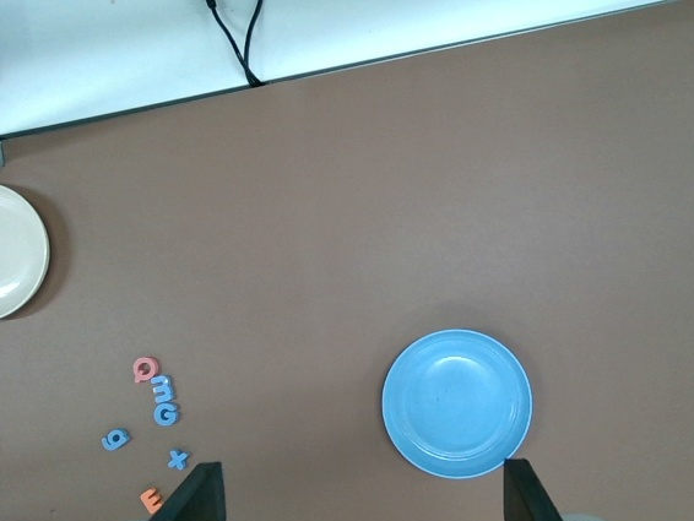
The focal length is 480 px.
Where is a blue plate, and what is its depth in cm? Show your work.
Position in the image: (456, 397)
Edge pixels: (383, 403), (531, 403)
Size in pixels = 531 - 383 = 148 px
Physical size ≈ 19.6 cm
Distance = focal length × physical size / size in pixels = 480 × 19.6 / 148 = 63.6 cm
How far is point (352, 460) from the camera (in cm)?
65.5
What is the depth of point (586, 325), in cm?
64.6
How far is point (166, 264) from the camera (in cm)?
67.5
